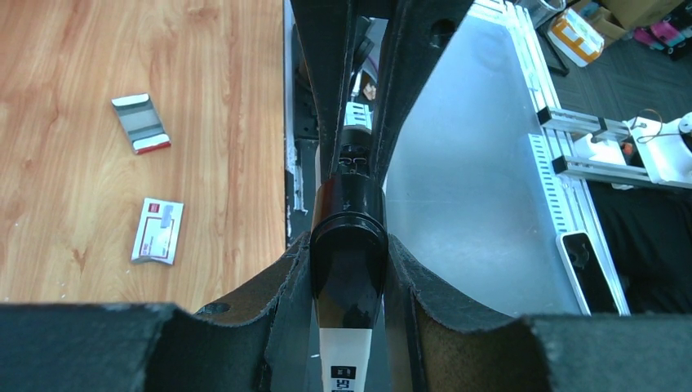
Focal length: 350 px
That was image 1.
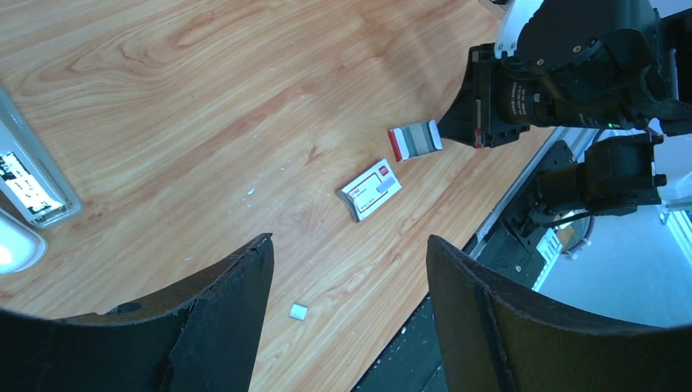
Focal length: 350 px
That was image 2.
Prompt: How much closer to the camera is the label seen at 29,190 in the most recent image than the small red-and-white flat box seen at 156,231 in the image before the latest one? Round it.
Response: 14 cm

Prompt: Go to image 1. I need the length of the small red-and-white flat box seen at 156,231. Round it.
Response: 6 cm

